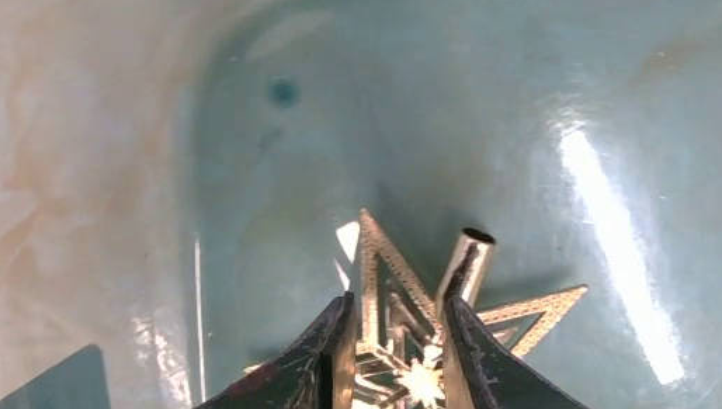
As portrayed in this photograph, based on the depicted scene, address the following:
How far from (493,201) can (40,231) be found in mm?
127

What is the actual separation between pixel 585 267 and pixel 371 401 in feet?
0.23

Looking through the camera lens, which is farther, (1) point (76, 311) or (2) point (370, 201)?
(1) point (76, 311)

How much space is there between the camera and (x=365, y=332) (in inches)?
6.60

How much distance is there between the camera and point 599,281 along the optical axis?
15.7 centimetres

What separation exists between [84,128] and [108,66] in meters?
0.02

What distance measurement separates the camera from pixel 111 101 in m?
0.17

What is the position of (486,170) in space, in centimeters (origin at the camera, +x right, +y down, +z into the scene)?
(3.3, -0.9, 15.6)

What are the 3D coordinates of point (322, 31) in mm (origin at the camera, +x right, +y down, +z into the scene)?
(-9, -43, 155)

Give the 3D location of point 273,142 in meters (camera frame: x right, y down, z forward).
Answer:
(-0.023, -0.016, 0.163)

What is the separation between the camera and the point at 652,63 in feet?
0.47

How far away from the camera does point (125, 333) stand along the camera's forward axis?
182 millimetres

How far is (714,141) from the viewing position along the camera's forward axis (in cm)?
14.5

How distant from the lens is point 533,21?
0.481ft

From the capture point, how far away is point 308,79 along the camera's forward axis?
0.16 meters

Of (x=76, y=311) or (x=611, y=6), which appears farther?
(x=76, y=311)

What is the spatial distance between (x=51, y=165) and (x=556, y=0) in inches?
5.54

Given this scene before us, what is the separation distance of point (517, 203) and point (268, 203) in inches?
2.61

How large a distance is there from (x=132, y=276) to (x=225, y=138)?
4.9 cm

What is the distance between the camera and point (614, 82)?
0.15 m
